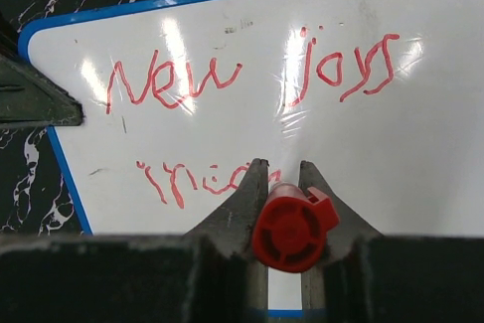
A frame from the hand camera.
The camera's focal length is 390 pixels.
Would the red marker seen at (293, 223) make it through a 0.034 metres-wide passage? yes
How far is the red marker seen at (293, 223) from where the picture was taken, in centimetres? 8
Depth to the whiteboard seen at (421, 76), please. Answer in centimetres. 20
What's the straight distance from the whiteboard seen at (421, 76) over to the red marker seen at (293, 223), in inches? 6
